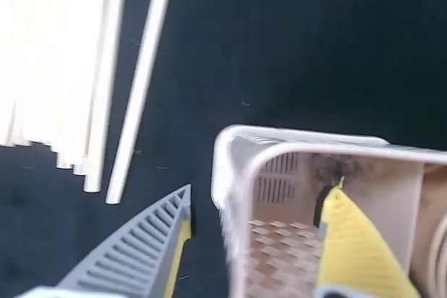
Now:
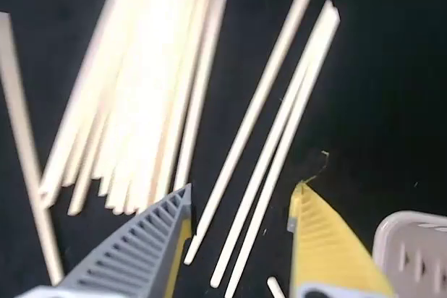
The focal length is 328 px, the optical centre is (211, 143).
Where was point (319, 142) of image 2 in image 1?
[176, 83]
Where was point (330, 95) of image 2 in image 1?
[182, 44]
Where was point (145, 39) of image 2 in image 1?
[21, 4]
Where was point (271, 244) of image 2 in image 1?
[146, 164]
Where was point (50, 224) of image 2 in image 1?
out of view
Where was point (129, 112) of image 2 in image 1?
[17, 70]
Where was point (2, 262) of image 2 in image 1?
out of view
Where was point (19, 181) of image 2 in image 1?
out of view
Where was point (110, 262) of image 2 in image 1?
on the gripper
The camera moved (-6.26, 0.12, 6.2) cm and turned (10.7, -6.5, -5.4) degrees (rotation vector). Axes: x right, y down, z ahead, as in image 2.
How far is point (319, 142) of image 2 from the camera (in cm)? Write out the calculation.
Same point in image 1: (176, 83)
Lens distortion: small
Without the rotation = (176, 83) rotated by (-10.7, 6.5, 5.4) degrees = (216, 144)
Parallax in x = 216 − 319 = -103 px
Pixels from centre = 216 − 211 = 5 px
Depth = (focal length × move right − pixels from centre × move ahead) / parallax = (328 × (-6.26) − 5 × 6.2) / (-103) = (-2053.28 − 31) / (-103) = -2084.28 / (-103) = 20.2 cm
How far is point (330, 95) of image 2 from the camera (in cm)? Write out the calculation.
Same point in image 1: (182, 44)
Lens distortion: small
Without the rotation = (182, 44) rotated by (-10.7, 6.5, 5.4) degrees = (226, 108)
Parallax in x = 226 − 330 = -104 px
Pixels from centre = 226 − 211 = 15 px
Depth = (focal length × move right − pixels from centre × move ahead) / parallax = (328 × (-6.26) − 15 × 6.2) / (-104) = (-2053.28 − 93) / (-104) = -2146.28 / (-104) = 20.6 cm
